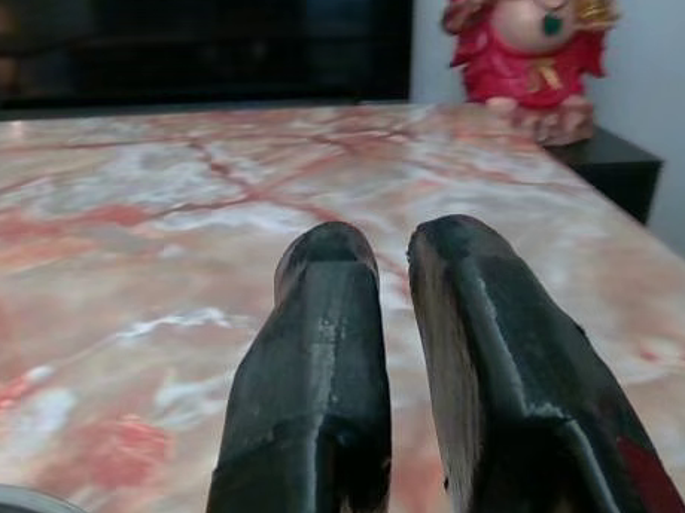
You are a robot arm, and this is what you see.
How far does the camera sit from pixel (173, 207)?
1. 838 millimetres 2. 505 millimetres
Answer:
2. 505 millimetres
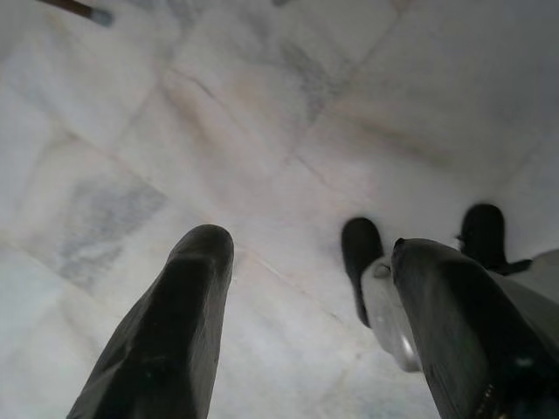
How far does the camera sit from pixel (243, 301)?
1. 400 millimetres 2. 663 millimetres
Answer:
2. 663 millimetres
